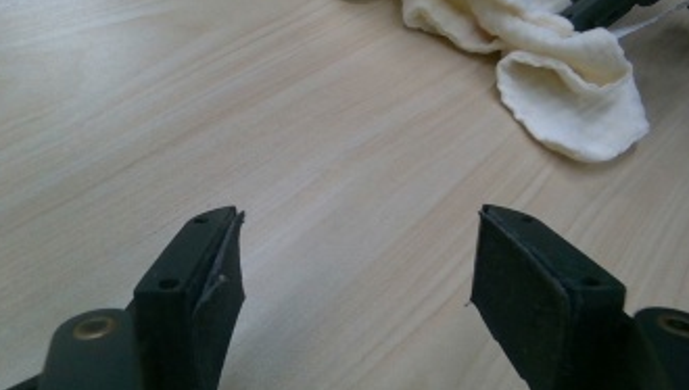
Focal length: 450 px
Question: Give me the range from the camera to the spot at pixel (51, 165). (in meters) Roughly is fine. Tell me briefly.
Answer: The spot at pixel (51, 165) has a depth from the camera of 0.15 meters.

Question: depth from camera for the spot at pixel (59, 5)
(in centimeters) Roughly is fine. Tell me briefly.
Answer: The z-distance from the camera to the spot at pixel (59, 5) is 20 centimeters.

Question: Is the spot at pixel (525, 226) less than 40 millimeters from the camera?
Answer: no

